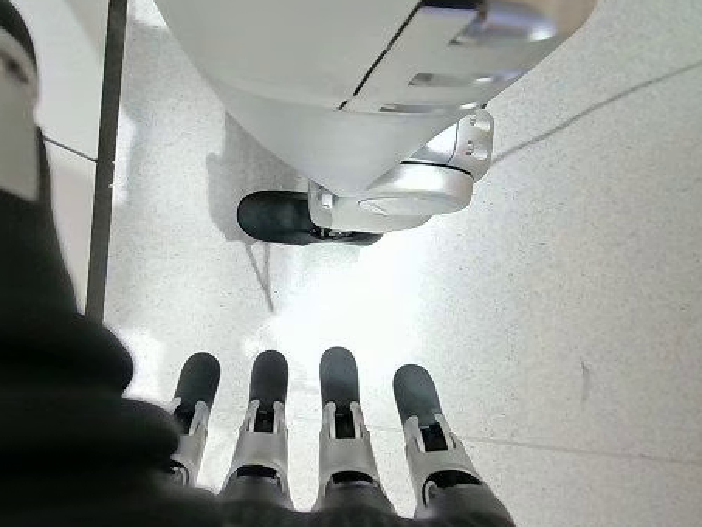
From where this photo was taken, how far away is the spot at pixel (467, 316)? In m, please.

0.64 meters

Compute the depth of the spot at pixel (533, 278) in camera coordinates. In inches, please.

26 inches

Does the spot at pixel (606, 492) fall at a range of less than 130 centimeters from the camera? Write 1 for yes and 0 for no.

1

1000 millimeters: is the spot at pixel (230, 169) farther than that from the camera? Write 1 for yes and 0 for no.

0

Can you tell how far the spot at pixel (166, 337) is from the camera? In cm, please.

59 centimeters

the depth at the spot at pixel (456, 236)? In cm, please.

63 centimeters

